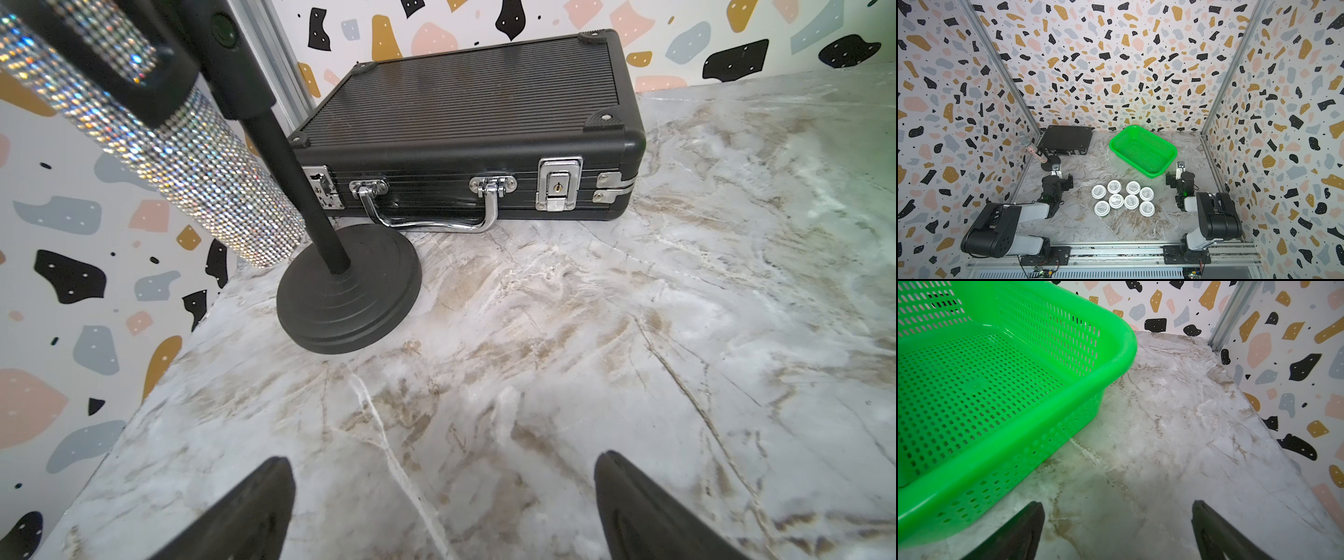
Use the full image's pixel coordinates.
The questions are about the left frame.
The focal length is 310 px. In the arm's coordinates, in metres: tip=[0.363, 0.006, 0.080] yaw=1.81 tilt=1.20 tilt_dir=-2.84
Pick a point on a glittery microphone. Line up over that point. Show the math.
Glittery microphone: pixel (194, 166)
Spot straight below the gripper: (466, 509)
Offset right in the picture ≈ -0.088 m
Offset up in the picture ≈ 0.088 m
Picture right, in the arm's axes = (cos(yaw), sin(yaw)) = (cos(1.81), sin(1.81)) = (-0.237, 0.972)
Picture up, in the arm's axes = (-sin(yaw), cos(yaw)) = (-0.972, -0.237)
Move = offset right · picture right + offset up · picture up = -0.088 · (-0.237, 0.972) + 0.088 · (-0.972, -0.237) = (-0.065, -0.106) m
Goal = tip + move = (0.363, 0.006) + (-0.065, -0.106) = (0.298, -0.100) m
Distance to move = √((-0.065)² + (-0.106)²) = 0.124 m
Already lined up (within 0.02 m)? 0.124 ≥ 0.02, so no
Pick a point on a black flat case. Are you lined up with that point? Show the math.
Black flat case: pixel (466, 111)
Spot straight below the gripper: (466, 509)
Offset right in the picture ≈ 0.020 m
Offset up in the picture ≈ 0.247 m
Picture right, in the arm's axes = (cos(yaw), sin(yaw)) = (cos(1.81), sin(1.81)) = (-0.237, 0.972)
Picture up, in the arm's axes = (-sin(yaw), cos(yaw)) = (-0.972, -0.237)
Move = offset right · picture right + offset up · picture up = 0.020 · (-0.237, 0.972) + 0.247 · (-0.972, -0.237) = (-0.245, -0.039) m
Goal = tip + move = (0.363, 0.006) + (-0.245, -0.039) = (0.118, -0.033) m
Distance to move = √((-0.245)² + (-0.039)²) = 0.248 m
Lined up (within 0.02 m)? 0.248 ≥ 0.02, so no
